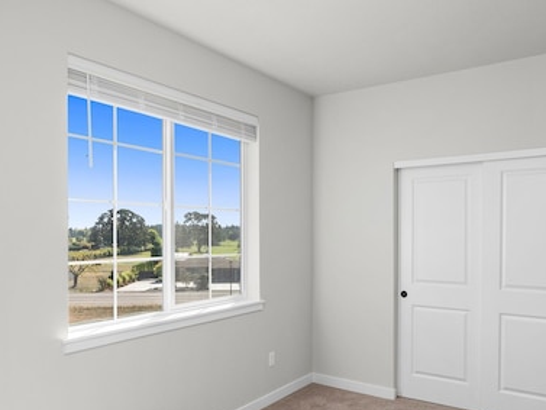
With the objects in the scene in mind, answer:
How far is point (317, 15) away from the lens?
8.74ft

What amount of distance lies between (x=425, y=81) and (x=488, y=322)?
6.66ft

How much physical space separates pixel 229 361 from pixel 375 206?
1.78m

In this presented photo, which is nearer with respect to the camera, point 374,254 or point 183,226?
point 183,226

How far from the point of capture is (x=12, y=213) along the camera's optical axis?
224cm

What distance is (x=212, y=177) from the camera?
135 inches

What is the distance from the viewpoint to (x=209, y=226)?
3.35 meters

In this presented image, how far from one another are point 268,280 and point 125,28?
2.04 m

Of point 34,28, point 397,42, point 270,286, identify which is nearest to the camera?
point 34,28

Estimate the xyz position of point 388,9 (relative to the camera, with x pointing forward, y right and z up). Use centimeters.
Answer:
(253, 68, 113)

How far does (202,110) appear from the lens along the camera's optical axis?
3.19m

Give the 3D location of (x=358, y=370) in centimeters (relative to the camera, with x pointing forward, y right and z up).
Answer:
(376, 78, -150)

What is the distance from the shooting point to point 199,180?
131 inches

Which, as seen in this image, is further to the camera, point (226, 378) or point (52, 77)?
point (226, 378)

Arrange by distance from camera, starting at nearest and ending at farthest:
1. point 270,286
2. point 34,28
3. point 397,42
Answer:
point 34,28 < point 397,42 < point 270,286

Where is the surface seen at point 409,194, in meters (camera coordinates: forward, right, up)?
(3.65, 1.19, 0.09)

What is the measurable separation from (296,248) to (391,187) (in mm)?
1025

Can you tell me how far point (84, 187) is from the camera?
267 cm

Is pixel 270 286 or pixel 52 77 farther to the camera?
pixel 270 286

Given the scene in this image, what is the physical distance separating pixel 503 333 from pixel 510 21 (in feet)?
7.21

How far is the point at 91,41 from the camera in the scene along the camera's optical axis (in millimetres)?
2601

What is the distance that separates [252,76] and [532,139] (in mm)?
2194

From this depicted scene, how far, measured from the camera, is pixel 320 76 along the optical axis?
12.0 ft
